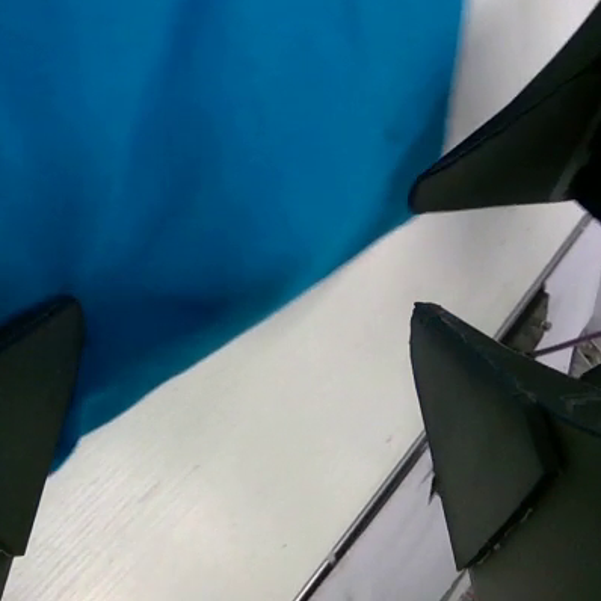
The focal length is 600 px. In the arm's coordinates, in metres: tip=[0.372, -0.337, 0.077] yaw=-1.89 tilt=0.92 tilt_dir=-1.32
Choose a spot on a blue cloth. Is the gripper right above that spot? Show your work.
Blue cloth: at (21, 127)
Where the gripper would land: (138, 261)
Offset right in the picture ≈ -0.029 m
Offset up in the picture ≈ 0.046 m
Picture right, in the arm's axes = (cos(yaw), sin(yaw)) = (cos(-1.89), sin(-1.89)) = (-0.314, -0.949)
Picture up, in the arm's axes = (-sin(yaw), cos(yaw)) = (0.949, -0.314)
Move = offset right * picture right + offset up * picture up = -0.029 * (-0.314, -0.949) + 0.046 * (0.949, -0.314) = (0.053, 0.013) m
New position = tip + move = (0.372, -0.337) + (0.053, 0.013) = (0.425, -0.324) m
Distance to move = sqrt(0.053^2 + 0.013^2) = 0.055 m
Lined up (within 0.02 m)? 0.055 >= 0.02, so no
